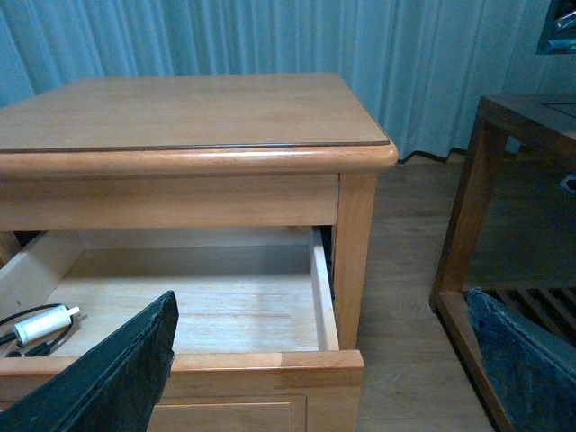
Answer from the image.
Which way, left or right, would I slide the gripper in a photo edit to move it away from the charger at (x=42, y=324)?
right
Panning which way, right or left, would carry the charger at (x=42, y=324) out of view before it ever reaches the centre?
right
